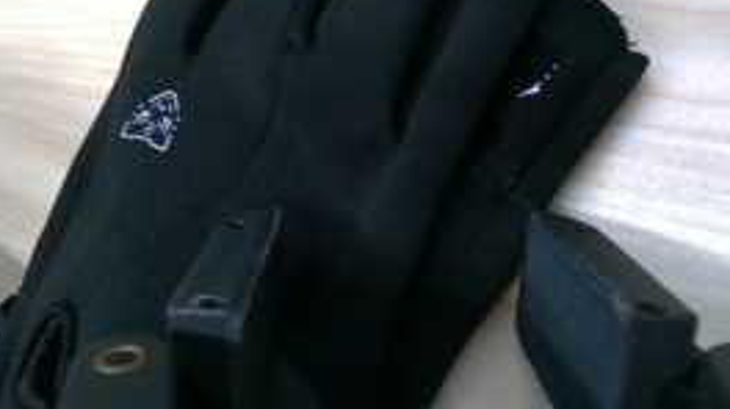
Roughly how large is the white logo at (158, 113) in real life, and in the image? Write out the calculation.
Physical span: about 1.2 cm
Opposite edges: (144, 139), (171, 91)
Span in pixels = sqrt((171 - 144)^2 + (139 - 91)^2) = 55 px
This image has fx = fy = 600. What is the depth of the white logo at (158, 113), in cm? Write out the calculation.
Depth = focal length * physical span / span in pixels = 600 * 1.2 / 55 = 13.1 cm
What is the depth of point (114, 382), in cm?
6.1
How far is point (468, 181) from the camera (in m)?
0.10
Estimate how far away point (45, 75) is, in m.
0.19
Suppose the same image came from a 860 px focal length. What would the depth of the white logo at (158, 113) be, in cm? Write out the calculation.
Depth = focal length * physical span / span in pixels = 860 * 1.2 / 55 = 18.8 cm
